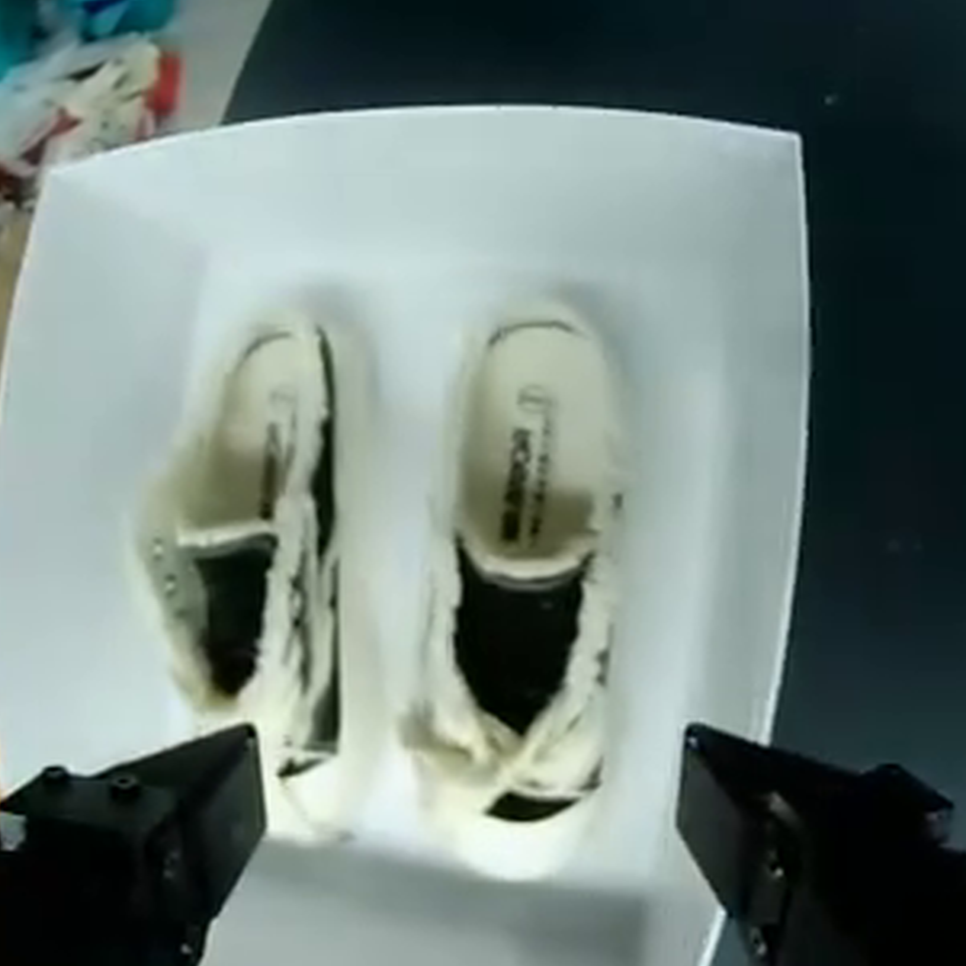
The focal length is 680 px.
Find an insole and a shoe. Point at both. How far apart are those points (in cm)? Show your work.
Insole: pixel (537, 418), depth: about 29.8 cm
Shoe: pixel (508, 739), depth: about 25.7 cm
Difference in the image plane: about 13.1 cm
Depth difference = 29.8 - 25.7 = 4.1 cm
Total distance = sqrt(difference in the image plane^2 + depth difference^2) = sqrt(13.1^2 + 4.1^2) = 13.7 cm
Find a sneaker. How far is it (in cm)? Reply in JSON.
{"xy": [245, 569], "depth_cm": 26.7}
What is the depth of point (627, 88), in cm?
31.8
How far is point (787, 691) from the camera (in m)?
0.30
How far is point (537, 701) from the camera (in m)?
0.26
